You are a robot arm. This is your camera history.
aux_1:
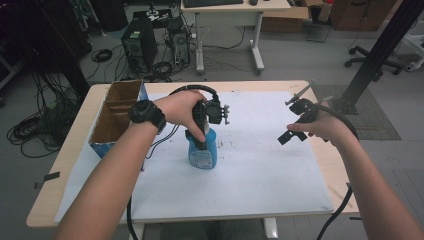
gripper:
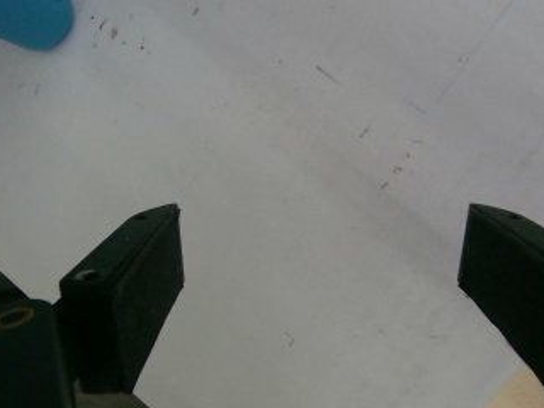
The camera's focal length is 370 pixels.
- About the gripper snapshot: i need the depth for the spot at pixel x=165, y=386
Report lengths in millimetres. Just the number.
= 242
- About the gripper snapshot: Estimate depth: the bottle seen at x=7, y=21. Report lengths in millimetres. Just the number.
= 209
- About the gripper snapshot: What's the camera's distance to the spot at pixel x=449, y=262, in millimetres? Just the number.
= 197
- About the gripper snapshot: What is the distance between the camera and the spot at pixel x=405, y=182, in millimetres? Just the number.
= 201
